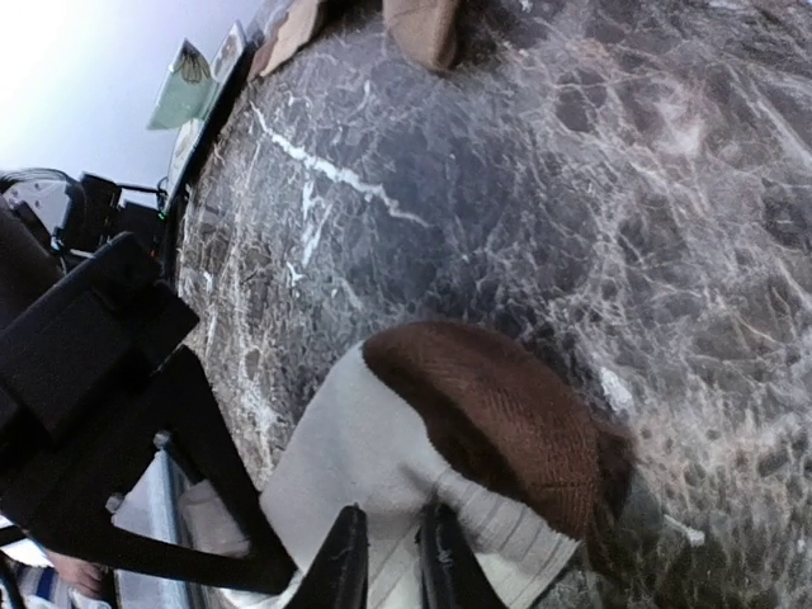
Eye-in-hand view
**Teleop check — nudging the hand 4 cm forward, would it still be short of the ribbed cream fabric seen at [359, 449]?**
no

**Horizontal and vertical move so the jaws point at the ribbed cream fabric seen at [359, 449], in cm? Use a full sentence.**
In the wrist camera view, aligning the jaws with the ribbed cream fabric seen at [359, 449] takes a move of 1.0 cm to the left and 0.4 cm up.

